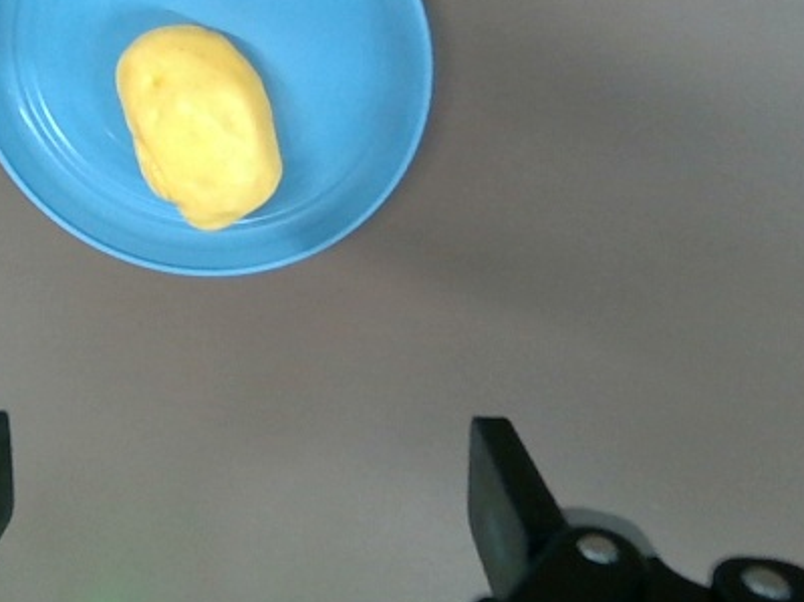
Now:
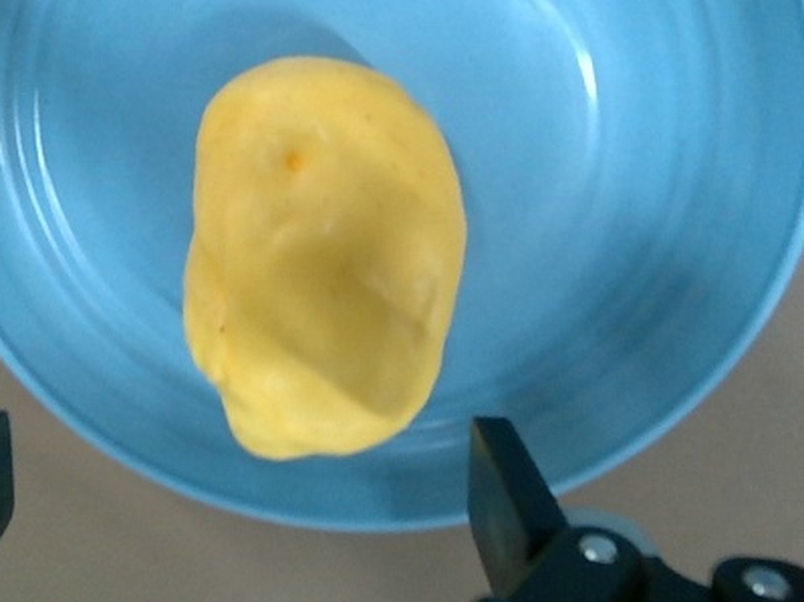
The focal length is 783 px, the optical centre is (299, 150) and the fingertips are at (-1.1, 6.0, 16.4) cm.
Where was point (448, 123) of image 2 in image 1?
[235, 32]
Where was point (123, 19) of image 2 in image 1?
[67, 33]
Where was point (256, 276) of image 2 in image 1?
[163, 140]
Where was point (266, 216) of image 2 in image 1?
[156, 111]
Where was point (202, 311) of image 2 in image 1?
[147, 166]
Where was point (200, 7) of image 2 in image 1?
[102, 17]
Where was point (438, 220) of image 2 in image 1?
[233, 84]
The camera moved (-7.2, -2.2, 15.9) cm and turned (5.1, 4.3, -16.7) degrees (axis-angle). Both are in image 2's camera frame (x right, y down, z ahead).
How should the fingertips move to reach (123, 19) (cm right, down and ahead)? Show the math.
Same point in image 1: (67, 33)
Lens distortion: small
Without the rotation = (67, 33) rotated by (-5.1, -4.3, 16.7) degrees = (40, 30)
Parallax in x = 40 - 123 = -83 px
Pixels from centre = 40 - 299 = -259 px
Depth = (focal length * move right - pixels from centre * move ahead) / parallax = (783 * (-7.2) - (-259) * 15.9) / (-83) = (-5637.6 - (-4118.1)) / (-83) = -1519.5 / (-83) = 18.3 cm
Right of the camera = (x - centre x) * depth / focal length = (123 - 299) * 18.3 / 783 = -4.1 cm
Down from the camera = (y - centre y) * depth / focal length = (19 - 150) * 18.3 / 783 = -3.1 cm
From the fingertips = (right, down, depth) - fingertips = (-4.1, -3.1, 18.3) - (-1.1, 6.0, 16.4) = (-3.0, -9.1, 1.9) cm
Between the fingers? no
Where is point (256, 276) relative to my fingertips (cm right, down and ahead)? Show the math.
Same point in image 1: (163, 140)
Lens distortion: small
Without the rotation = (163, 140) rotated by (-5.1, -4.3, 16.7) degrees = (101, 161)
Parallax in x = 101 - 256 = -155 px
Pixels from centre = 101 - 299 = -198 px
Depth = (focal length * move right - pixels from centre * move ahead) / parallax = (783 * (-7.2) - (-198) * 15.9) / (-155) = (-5637.6 - (-3148.2)) / (-155) = -2489.4 / (-155) = 16.1 cm
Right of the camera = (x - centre x) * depth / focal length = (256 - 299) * 16.1 / 783 = -0.9 cm
Down from the camera = (y - centre y) * depth / focal length = (276 - 150) * 16.1 / 783 = 2.6 cm
From the fingertips = (right, down, depth) - fingertips = (-0.9, 2.6, 16.1) - (-1.1, 6.0, 16.4) = (0.2, -3.4, -0.3) cm
Between the fingers? no
